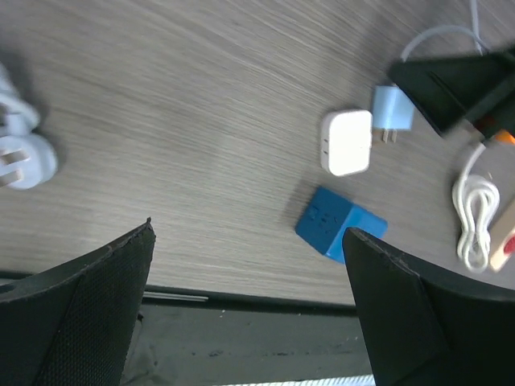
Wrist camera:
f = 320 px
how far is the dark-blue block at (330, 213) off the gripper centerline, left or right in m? right: 0.076 m
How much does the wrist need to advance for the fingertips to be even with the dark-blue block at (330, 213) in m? 0.106 m
